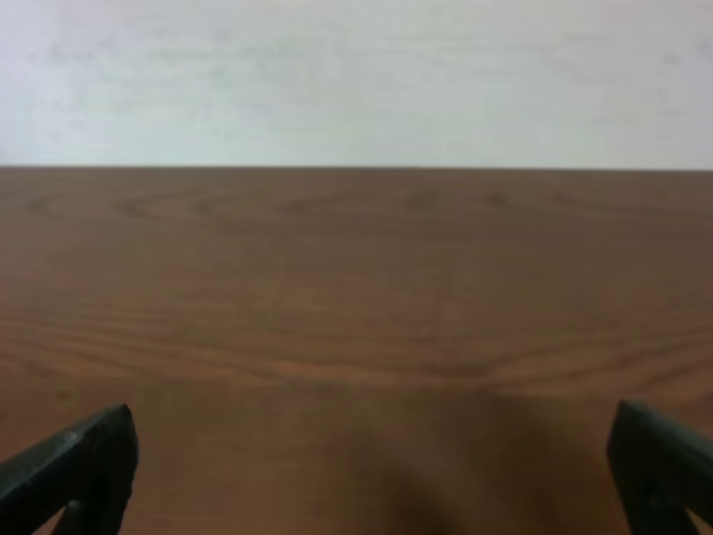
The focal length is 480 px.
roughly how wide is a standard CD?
A standard CD is about 12 cm across.

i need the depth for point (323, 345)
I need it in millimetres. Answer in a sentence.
In this image, the depth of point (323, 345) is roughly 371 millimetres.

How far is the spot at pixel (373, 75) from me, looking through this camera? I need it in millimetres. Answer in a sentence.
From where the picture was taken, the spot at pixel (373, 75) is about 544 millimetres away.

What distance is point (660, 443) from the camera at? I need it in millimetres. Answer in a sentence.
Point (660, 443) sits 78 millimetres from the camera.

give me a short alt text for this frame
Bare brown wood-grain surface below a pale area

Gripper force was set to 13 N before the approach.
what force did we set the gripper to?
13 N

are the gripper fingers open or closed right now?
open, spread wide apart

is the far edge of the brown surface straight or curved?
straight

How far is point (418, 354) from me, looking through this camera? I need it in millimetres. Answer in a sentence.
Point (418, 354) is at a depth of 360 millimetres.

